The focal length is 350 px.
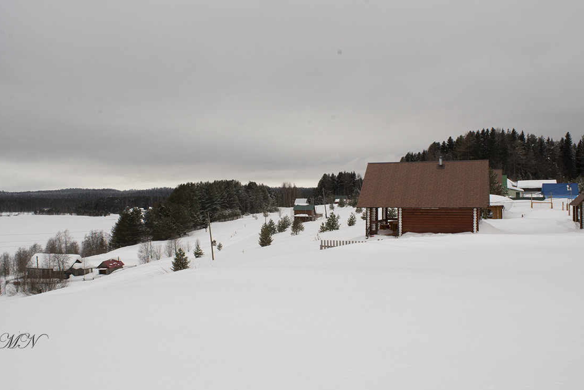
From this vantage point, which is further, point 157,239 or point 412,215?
point 157,239

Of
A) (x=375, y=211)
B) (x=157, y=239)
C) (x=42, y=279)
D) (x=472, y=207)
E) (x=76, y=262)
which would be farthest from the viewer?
(x=157, y=239)

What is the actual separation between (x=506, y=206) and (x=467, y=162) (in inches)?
916

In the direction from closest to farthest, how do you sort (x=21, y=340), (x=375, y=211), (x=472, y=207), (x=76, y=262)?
1. (x=21, y=340)
2. (x=472, y=207)
3. (x=375, y=211)
4. (x=76, y=262)

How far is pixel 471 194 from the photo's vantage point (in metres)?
23.1

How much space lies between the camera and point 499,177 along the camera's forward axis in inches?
2083

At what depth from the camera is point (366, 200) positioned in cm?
2484

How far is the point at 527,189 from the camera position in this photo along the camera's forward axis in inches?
2701

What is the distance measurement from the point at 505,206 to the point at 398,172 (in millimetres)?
24188

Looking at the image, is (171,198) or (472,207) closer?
(472,207)

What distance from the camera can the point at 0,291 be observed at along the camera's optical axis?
41.4 meters

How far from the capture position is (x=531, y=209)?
1640 inches

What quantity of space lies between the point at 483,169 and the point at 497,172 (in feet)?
111

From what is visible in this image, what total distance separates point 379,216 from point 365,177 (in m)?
22.2

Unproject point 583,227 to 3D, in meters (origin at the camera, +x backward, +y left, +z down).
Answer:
(-23.78, -20.41, 2.27)

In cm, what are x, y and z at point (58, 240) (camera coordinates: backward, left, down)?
(-7734, 5185, 1004)

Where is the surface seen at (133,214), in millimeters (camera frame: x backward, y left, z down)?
(-67390, 30648, 3856)

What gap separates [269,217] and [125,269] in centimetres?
4087

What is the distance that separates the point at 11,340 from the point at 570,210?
154 feet

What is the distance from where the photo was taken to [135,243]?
224ft

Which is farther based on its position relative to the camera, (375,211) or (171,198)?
(171,198)

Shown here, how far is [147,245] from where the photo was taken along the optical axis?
57.0 metres

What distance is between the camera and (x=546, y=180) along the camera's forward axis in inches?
2716
